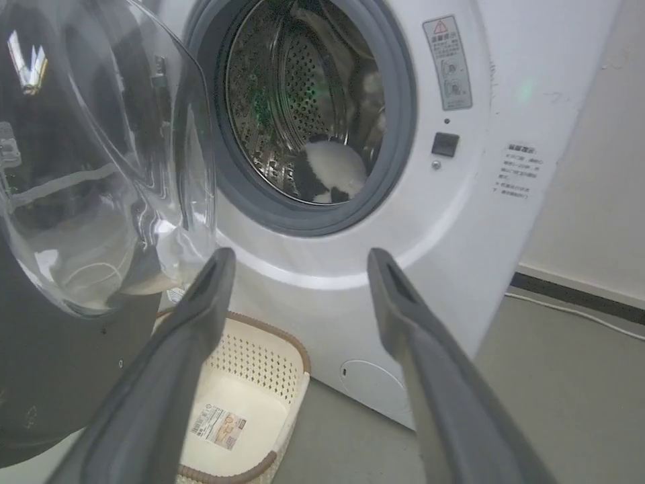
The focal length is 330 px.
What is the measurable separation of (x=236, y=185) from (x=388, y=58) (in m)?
0.294

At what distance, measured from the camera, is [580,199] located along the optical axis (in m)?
0.755

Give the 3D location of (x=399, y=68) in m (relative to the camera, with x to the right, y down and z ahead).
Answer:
(0.075, -0.169, 0.325)

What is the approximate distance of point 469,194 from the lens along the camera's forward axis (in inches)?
13.16

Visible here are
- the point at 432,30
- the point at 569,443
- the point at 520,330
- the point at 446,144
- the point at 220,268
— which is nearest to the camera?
the point at 220,268

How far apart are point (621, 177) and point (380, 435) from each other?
70.6 cm

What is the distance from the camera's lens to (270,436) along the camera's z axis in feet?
1.758

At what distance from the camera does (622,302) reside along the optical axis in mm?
801

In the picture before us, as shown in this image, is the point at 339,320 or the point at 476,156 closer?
the point at 476,156

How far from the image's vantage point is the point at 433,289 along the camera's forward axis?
402 millimetres

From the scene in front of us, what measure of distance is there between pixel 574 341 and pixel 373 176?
27.38 inches

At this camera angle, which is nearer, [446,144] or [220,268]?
[220,268]

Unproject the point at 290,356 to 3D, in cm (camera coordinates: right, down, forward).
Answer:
(-5.3, 18.8, 53.7)

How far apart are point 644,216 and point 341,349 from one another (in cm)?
70.6

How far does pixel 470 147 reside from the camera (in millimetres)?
328

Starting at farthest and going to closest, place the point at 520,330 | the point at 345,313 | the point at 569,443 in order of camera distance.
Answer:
the point at 520,330 → the point at 569,443 → the point at 345,313

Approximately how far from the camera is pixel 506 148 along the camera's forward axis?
300 millimetres

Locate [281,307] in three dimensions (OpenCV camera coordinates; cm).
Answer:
(-6.9, 11.1, 55.4)

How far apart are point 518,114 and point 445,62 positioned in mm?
80

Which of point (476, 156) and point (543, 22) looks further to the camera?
point (476, 156)

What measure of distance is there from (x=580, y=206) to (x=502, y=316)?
0.982 feet

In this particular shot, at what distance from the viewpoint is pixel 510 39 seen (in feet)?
0.868

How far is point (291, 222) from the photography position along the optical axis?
19.16 inches
